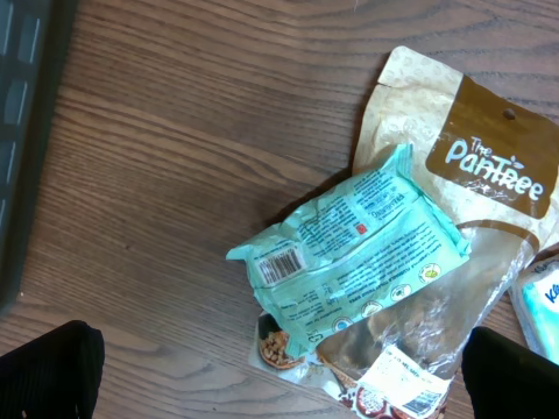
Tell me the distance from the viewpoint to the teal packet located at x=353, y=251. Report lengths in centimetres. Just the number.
21.7
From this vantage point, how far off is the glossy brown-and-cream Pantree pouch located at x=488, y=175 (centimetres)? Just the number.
20.7
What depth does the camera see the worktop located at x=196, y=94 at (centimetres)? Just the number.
25.7
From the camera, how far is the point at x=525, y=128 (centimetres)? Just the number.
21.7
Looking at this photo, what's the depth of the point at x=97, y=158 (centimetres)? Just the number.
27.2
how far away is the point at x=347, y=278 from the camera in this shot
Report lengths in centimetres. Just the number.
21.8
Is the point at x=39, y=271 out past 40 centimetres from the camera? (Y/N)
N
